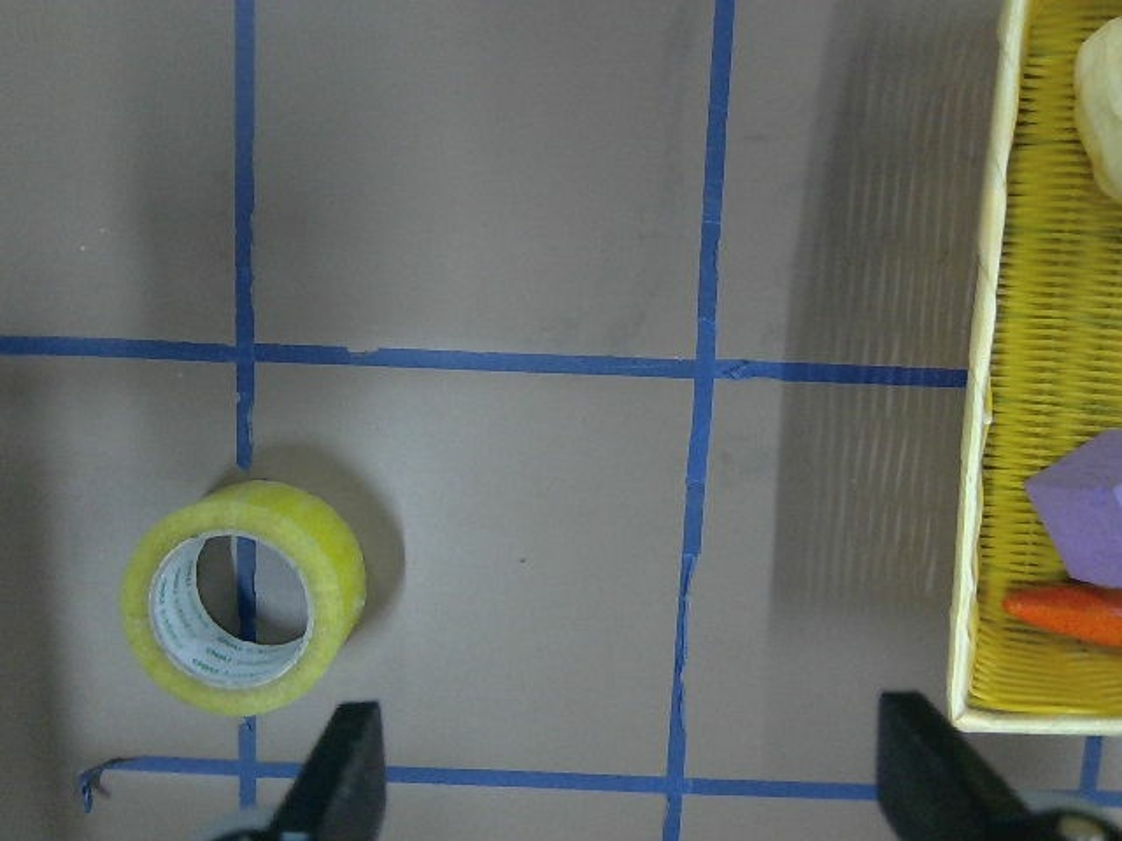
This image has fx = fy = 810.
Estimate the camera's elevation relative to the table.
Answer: 43.1 cm
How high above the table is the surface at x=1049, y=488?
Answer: 3.2 cm
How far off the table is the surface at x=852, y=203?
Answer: 0.0 cm
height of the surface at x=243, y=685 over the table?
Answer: 4.5 cm
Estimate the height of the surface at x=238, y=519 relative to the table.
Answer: 4.9 cm
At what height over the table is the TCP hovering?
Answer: 28.0 cm
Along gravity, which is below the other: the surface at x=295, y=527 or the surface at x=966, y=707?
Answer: the surface at x=295, y=527
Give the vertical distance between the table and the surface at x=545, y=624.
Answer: 0.0 cm
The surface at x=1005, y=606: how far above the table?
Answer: 2.3 cm
